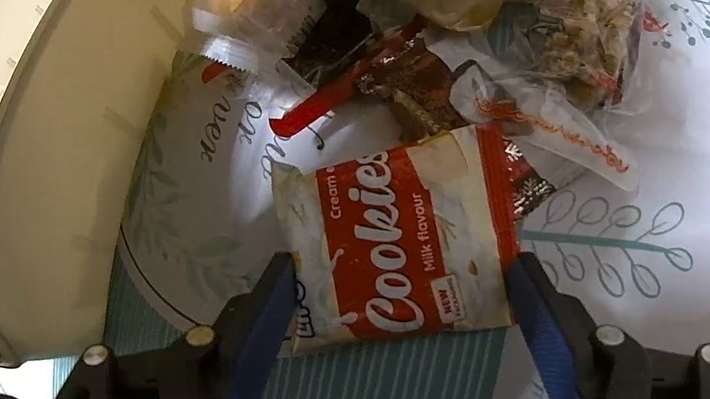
For the packet at column 403, row 242, the width is seven centimetres.
Seen from the camera, the packet at column 403, row 242 lies at a depth of twelve centimetres.
